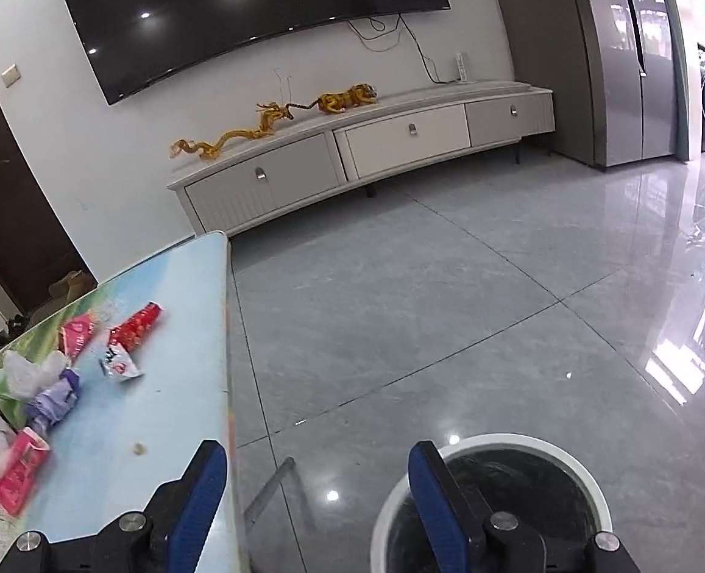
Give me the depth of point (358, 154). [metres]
1.42m

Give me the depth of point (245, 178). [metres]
1.30m

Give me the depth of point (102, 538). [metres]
0.05m

